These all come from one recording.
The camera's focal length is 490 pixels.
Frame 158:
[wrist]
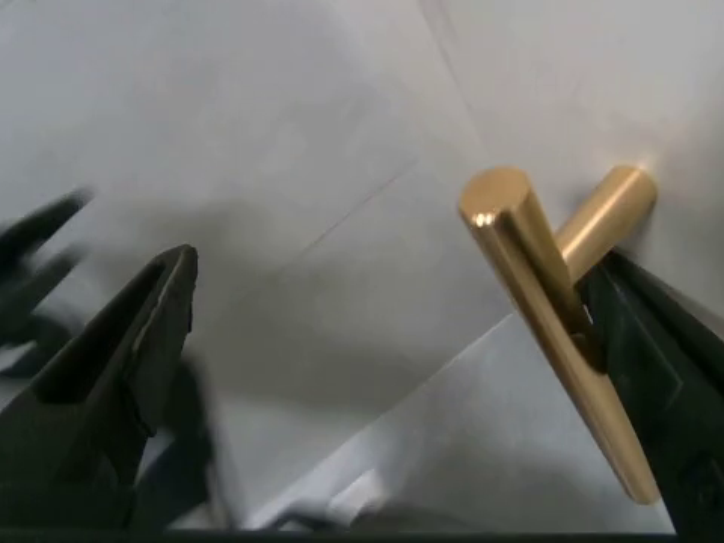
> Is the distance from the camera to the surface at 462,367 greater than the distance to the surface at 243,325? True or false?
True.
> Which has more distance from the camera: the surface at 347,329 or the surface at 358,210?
The surface at 347,329 is farther.
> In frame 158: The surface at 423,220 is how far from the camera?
Around 71.2 cm.
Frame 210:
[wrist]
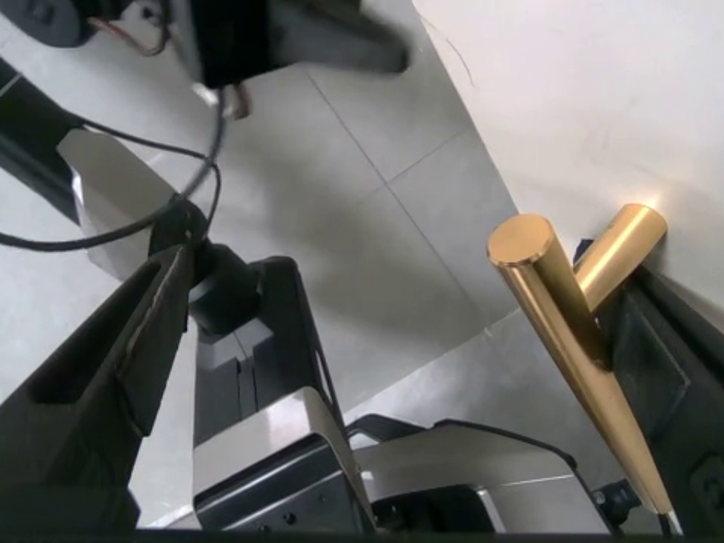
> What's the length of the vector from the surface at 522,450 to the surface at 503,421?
My estimate is 27.5 cm.
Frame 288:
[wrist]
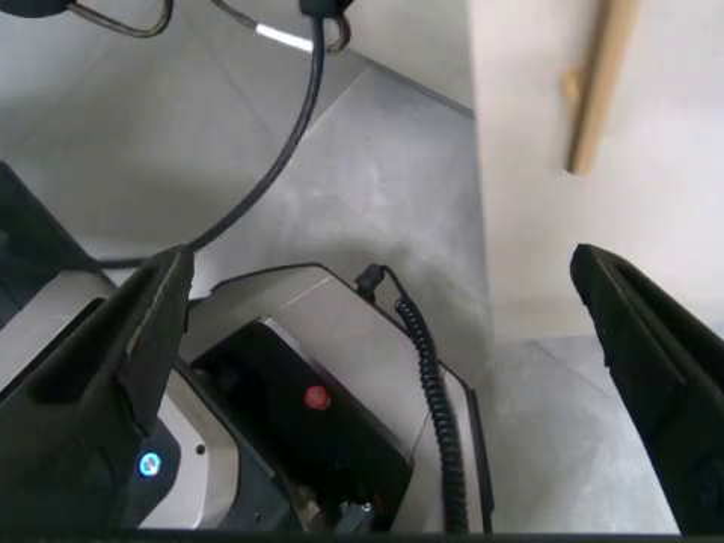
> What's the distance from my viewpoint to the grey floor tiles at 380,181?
The depth is 85.5 cm.
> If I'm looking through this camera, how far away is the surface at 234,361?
Estimated at 62.2 cm.
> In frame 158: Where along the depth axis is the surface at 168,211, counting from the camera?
Roughly 59.8 cm.
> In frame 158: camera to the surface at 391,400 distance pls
The camera is 90.8 cm from the surface at 391,400.
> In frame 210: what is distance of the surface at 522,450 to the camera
Somewhere near 55.5 cm.
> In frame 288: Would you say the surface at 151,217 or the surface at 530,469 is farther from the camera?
the surface at 151,217
